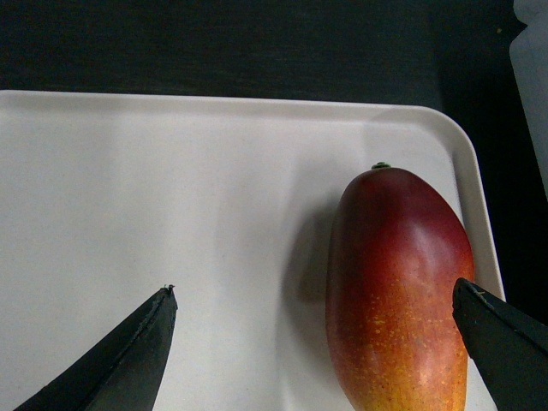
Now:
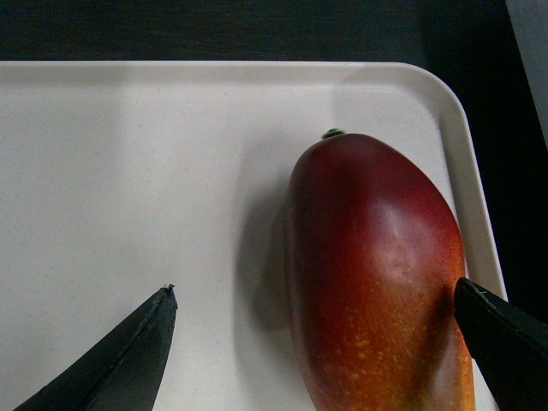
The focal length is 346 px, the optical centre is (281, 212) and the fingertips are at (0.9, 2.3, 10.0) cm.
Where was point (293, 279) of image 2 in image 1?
[334, 270]
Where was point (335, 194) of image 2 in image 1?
[373, 213]
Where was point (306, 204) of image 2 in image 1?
[350, 218]
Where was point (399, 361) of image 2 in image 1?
[405, 341]
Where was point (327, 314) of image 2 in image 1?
[356, 298]
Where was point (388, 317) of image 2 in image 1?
[402, 306]
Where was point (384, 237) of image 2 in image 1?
[407, 248]
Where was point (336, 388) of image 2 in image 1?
[355, 353]
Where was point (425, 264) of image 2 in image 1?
[437, 272]
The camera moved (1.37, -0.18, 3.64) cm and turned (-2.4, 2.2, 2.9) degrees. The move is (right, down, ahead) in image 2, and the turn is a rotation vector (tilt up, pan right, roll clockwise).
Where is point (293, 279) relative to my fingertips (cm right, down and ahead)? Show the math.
Match in image 1: (334, 270)
Lens distortion: small
With the camera's turn undone = (334, 270) rotated by (2.4, -2.2, -2.9) degrees = (323, 253)
Shift in x = 323 - 293 = 30 px
Pixels from centre = 323 - 281 = 42 px
Depth = (focal length * move right - pixels from centre * move ahead) / shift = (346 * 1.37 - 42 * 3.64) / 30 = (474.02 - 152.88) / 30 = 321.14 / 30 = 10.7 cm
Right of the camera = (x - centre x) * depth / focal length = (293 - 281) * 10.7 / 346 = 0.4 cm
Down from the camera = (y - centre y) * depth / focal length = (279 - 212) * 10.7 / 346 = 2.1 cm
Offset = (right, down, depth) - fingertips = (0.4, 2.1, 10.7) - (0.9, 2.3, 10.0) = (-0.5, -0.2, 0.7) cm
Between the fingers? maybe
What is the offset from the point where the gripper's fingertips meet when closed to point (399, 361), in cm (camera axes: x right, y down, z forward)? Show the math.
Match in image 1: (405, 341)
Lens distortion: small
With the camera's turn undone = (405, 341) rotated by (2.4, -2.2, -2.9) degrees = (394, 317)
Shift in y = 317 - 361 = -44 px
Pixels from centre = 317 - 212 = 105 px
Depth = (focal length * move down - pixels from centre * move ahead) / shift = (346 * (-0.18) - 105 * 3.64) / (-44) = (-62.28 - 382.2) / (-44) = -444.48 / (-44) = 10.1 cm
Right of the camera = (x - centre x) * depth / focal length = (399 - 281) * 10.1 / 346 = 3.4 cm
Down from the camera = (y - centre y) * depth / focal length = (361 - 212) * 10.1 / 346 = 4.3 cm
Offset = (right, down, depth) - fingertips = (3.4, 4.3, 10.1) - (0.9, 2.3, 10.0) = (2.5, 2.0, 0.1) cm
Between the fingers? no
